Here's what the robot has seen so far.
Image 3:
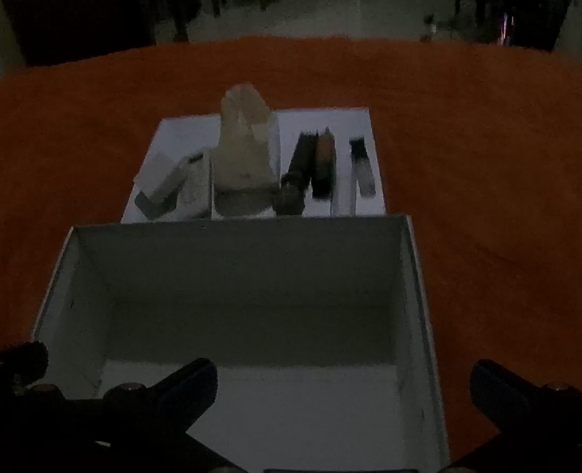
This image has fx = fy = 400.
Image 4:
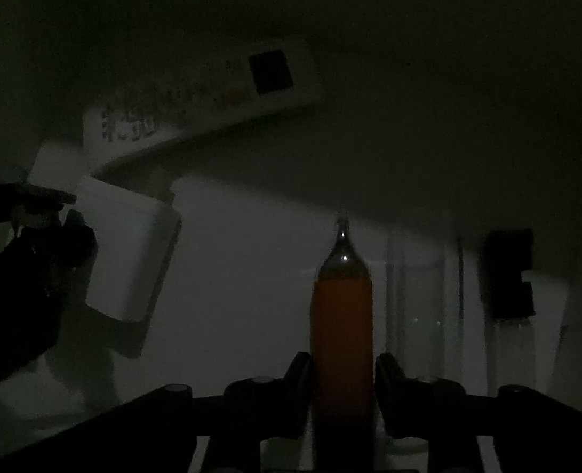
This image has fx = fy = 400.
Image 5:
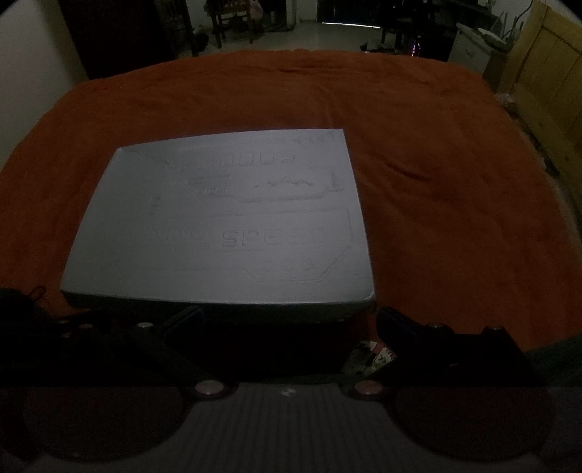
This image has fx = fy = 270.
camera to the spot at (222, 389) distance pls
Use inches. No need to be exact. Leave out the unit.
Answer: 2
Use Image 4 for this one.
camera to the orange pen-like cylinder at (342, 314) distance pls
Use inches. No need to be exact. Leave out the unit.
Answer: 5
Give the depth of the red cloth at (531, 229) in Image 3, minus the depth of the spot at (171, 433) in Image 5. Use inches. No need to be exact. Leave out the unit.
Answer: 18
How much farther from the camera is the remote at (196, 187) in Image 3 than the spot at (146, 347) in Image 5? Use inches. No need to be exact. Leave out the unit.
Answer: 17
